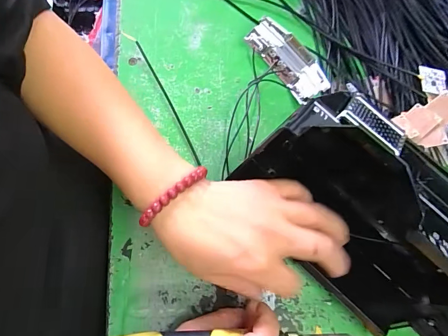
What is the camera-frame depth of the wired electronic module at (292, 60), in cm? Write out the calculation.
Edges: (258, 22), (321, 94)
Actual size across the line of sight ≈ 10.2 cm
Apparent size = sqrt((321 - 258)^2 + (94 - 22)^2) = 96 px
Focal length ≈ 330 px
Distance from the camera = focal length * actual size / apparent size = 330 * 10.2 / 96 = 35.1 cm
